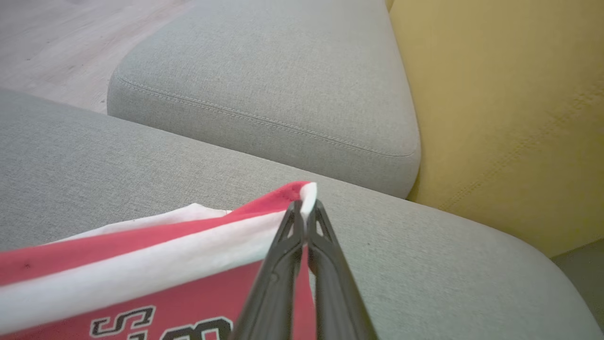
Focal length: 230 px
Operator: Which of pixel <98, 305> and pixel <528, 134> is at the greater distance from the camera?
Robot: Pixel <528, 134>.
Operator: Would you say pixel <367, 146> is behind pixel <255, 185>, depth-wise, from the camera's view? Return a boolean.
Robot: True
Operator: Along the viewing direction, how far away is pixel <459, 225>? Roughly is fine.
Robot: Roughly 286 mm.
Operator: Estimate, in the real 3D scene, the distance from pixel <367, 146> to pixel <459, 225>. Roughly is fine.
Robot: Roughly 171 mm.
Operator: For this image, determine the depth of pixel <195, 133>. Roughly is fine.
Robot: Roughly 364 mm.
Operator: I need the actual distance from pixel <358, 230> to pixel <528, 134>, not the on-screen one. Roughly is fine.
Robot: Roughly 254 mm.
